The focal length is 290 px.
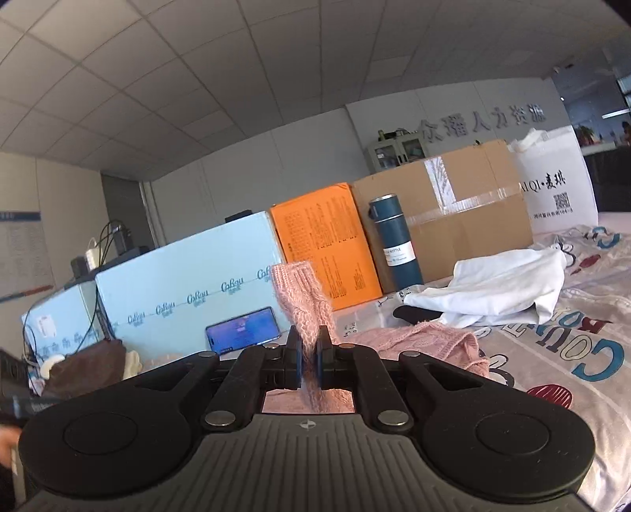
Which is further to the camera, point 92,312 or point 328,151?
point 328,151

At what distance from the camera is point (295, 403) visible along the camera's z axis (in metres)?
0.306

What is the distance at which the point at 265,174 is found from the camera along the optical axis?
418.5 cm

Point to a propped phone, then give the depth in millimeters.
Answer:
(243,331), 630 millimeters

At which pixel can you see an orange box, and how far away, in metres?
(327, 252), 0.688 metres

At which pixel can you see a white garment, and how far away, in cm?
(493,292), 34.4 cm

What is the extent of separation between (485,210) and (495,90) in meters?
4.939

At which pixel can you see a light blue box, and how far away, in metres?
(189, 292), 0.634 metres

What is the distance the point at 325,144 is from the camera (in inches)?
160.73

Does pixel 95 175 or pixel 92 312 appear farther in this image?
pixel 95 175

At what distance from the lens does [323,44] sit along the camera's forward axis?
7.434 feet

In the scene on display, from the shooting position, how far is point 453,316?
0.376 meters

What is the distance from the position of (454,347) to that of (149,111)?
10.573ft

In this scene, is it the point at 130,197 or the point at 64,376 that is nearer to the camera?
the point at 64,376

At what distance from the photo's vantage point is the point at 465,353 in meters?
0.280

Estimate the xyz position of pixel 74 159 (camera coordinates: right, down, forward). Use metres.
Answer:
(-2.674, -1.195, 2.484)

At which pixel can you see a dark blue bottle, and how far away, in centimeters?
[394, 244], 58.4 centimeters

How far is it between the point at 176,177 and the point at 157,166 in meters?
0.418

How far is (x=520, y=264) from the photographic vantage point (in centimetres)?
38.4

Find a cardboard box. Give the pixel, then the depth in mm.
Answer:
(465, 205), 595 mm

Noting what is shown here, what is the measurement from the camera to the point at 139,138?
282.9 centimetres

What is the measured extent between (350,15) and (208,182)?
317.4 cm

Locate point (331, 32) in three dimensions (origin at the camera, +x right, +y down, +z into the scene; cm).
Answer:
(23.6, -210.7, 207.7)
